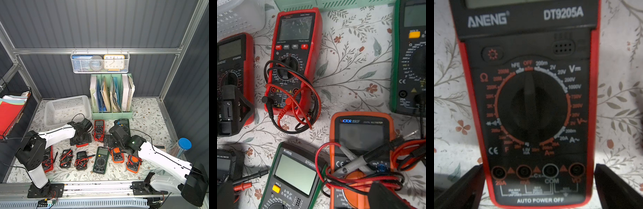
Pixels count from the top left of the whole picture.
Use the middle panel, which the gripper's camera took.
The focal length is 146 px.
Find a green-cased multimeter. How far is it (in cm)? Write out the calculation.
Location: (292, 194)
Endpoints: (264, 190), (313, 206)
Size in pixels = √((313 − 264)² + (206 − 190)²) = 52 px
True size ≈ 8.5 cm
Depth = focal length × true size ÷ size in pixels = 146 × 8.5 ÷ 52 = 23.9 cm
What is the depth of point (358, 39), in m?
0.271
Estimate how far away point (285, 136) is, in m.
0.282
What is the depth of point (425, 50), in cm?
20.8
